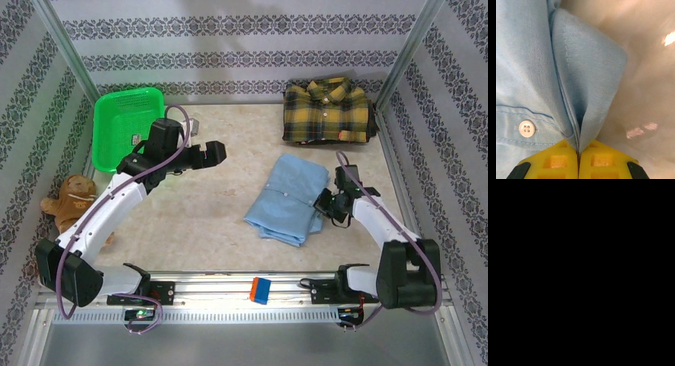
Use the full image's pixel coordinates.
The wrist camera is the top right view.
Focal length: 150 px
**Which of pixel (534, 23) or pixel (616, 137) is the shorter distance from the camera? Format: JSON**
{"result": "pixel (534, 23)"}

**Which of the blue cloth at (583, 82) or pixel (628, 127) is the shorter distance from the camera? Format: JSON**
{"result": "blue cloth at (583, 82)"}

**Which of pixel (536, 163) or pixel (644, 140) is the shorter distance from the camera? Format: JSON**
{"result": "pixel (536, 163)"}

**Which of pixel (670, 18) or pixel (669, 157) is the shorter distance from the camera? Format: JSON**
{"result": "pixel (670, 18)"}

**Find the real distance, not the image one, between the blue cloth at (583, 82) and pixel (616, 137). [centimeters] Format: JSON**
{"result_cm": 6.7}

